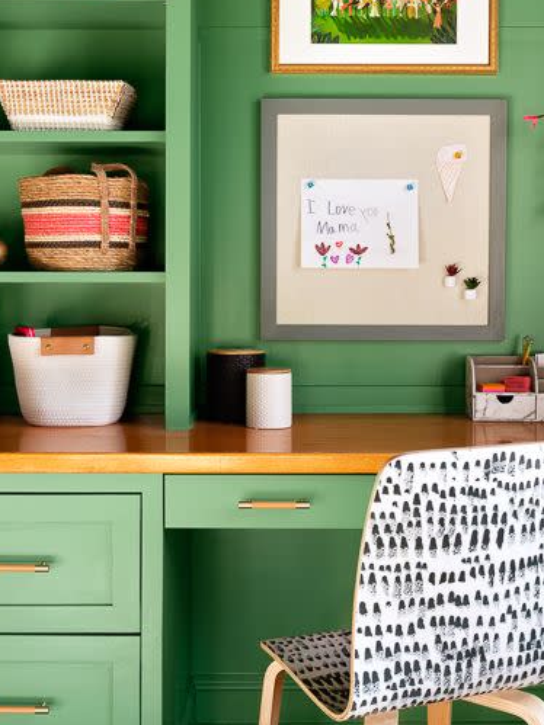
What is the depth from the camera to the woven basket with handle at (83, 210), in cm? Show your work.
Edges: (21, 217), (149, 217)
True size across the line of sight ≈ 29.7 cm
Size in pixels = 149 − 21 = 128 px
Focal length ≈ 980 px
Distance from the camera = focal length × true size ÷ size in pixels = 980 × 29.7 ÷ 128 = 227.4 cm
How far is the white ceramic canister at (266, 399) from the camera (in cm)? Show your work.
Edges: (269, 368), (269, 431)
True size across the line of sight ≈ 14.3 cm
Size in pixels = 431 − 368 = 63 px
Distance from the camera = focal length × true size ÷ size in pixels = 980 × 14.3 ÷ 63 = 222.4 cm
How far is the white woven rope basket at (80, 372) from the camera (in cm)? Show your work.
Edges: (7, 344), (136, 344)
True size across the line of sight ≈ 29.4 cm
Size in pixels = 136 − 7 = 129 px
Distance from the camera = focal length × true size ÷ size in pixels = 980 × 29.4 ÷ 129 = 223.3 cm
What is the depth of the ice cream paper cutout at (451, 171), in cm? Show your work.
Edges: (464, 146), (446, 201)
True size across the line of sight ≈ 14.8 cm
Size in pixels = √((464 − 446)² + (201 − 146)²) = 58 px
Distance from the camera = focal length × true size ÷ size in pixels = 980 × 14.8 ÷ 58 = 250.1 cm
